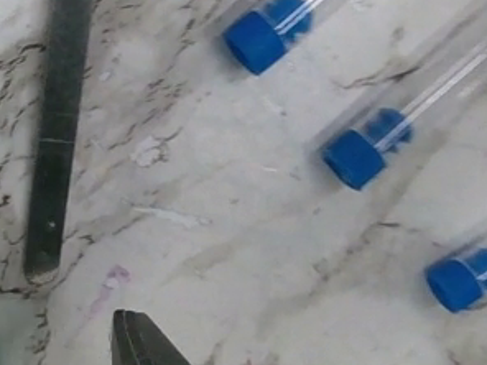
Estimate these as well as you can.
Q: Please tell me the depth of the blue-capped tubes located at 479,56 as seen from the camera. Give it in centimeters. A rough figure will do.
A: Roughly 19 centimeters from the viewpoint.
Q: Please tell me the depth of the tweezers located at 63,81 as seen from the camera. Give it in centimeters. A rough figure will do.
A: Roughly 16 centimeters from the viewpoint.
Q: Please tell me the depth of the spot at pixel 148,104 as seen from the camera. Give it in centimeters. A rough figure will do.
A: Roughly 17 centimeters from the viewpoint.
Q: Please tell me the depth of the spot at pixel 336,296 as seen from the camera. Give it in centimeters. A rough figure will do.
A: Roughly 20 centimeters from the viewpoint.
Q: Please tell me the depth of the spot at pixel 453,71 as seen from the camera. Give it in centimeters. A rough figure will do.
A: Roughly 19 centimeters from the viewpoint.
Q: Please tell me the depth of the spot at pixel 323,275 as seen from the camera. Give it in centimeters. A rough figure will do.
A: Roughly 20 centimeters from the viewpoint.
